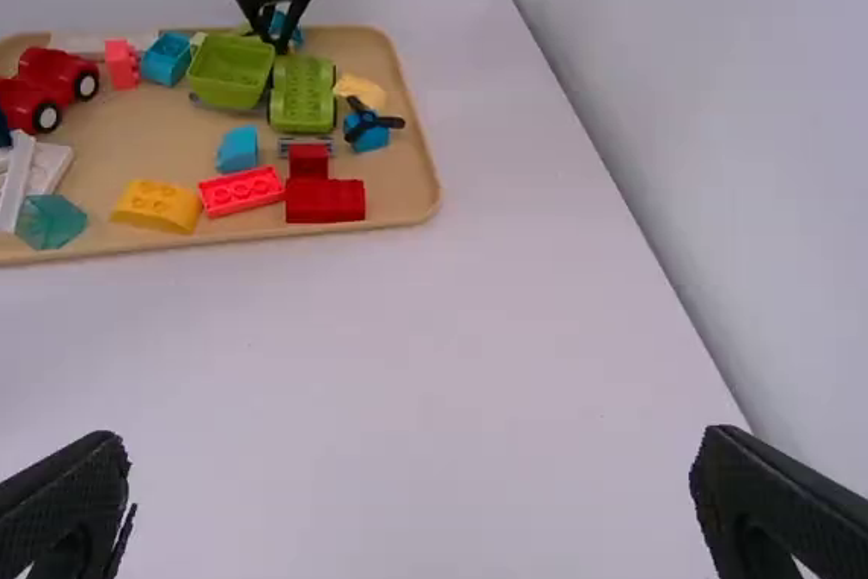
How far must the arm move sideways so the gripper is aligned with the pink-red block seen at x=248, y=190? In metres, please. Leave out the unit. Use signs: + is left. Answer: +0.13
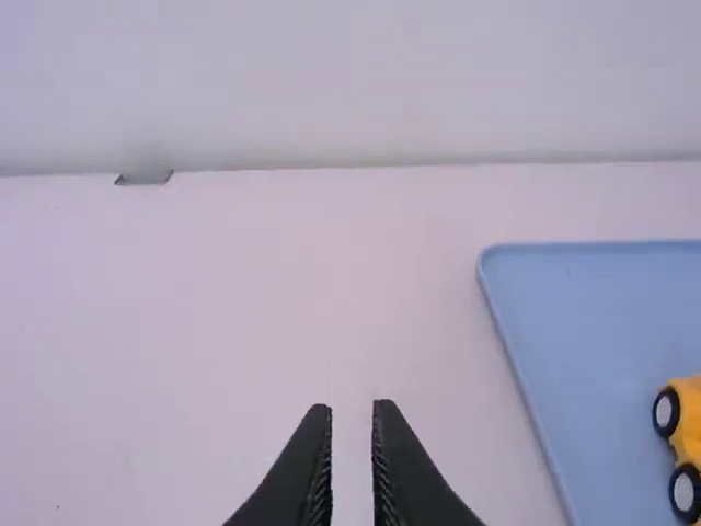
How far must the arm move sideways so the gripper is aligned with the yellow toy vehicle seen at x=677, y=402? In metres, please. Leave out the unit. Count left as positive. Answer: -0.19
